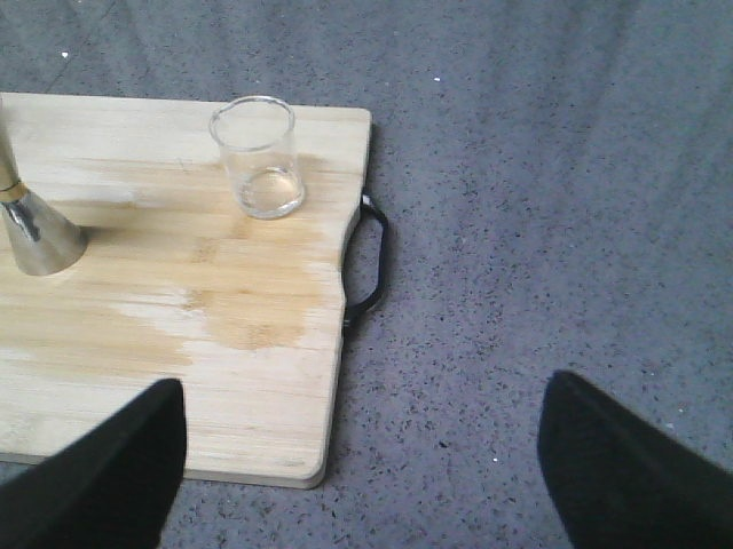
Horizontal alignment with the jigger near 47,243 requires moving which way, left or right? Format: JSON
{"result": "left"}

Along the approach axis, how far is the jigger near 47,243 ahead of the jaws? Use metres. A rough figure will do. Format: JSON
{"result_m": 0.21}

